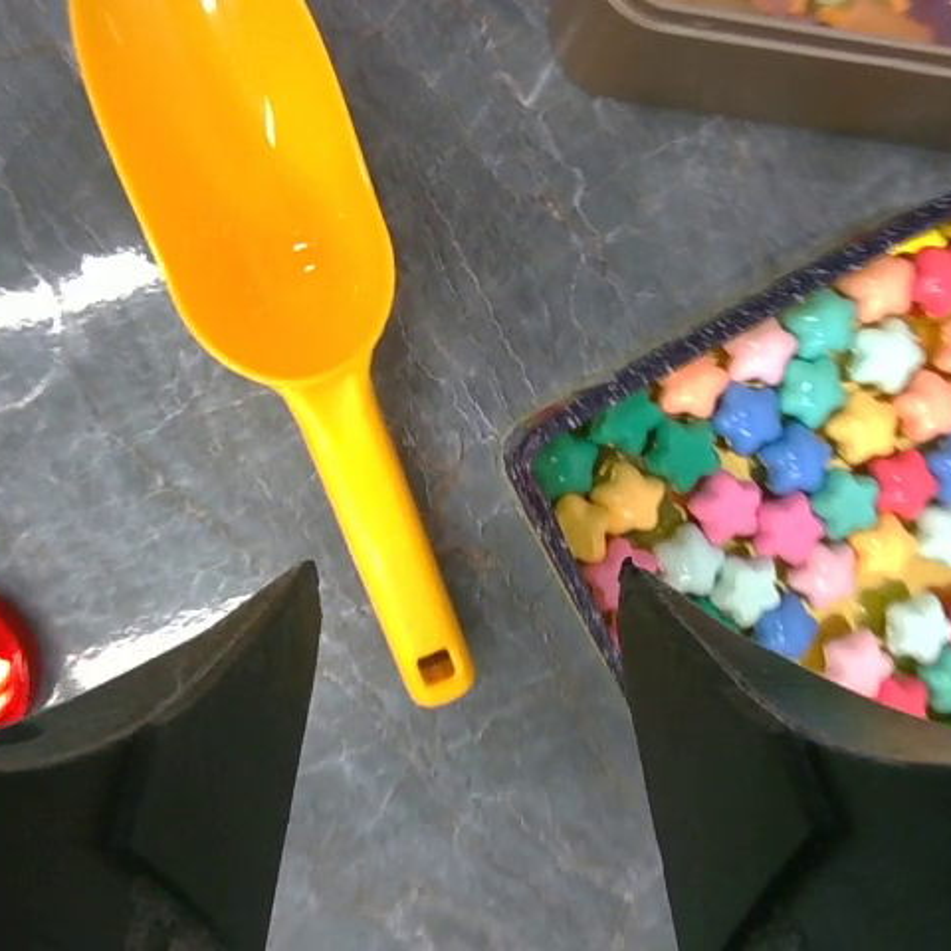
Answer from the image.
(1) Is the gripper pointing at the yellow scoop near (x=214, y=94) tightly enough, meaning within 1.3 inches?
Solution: No
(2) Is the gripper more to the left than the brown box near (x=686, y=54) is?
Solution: Yes
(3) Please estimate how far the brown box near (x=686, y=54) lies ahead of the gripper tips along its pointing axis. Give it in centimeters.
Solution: ~14.0 centimeters
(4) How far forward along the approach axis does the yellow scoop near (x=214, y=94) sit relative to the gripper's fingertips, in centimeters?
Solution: ~13.4 centimeters
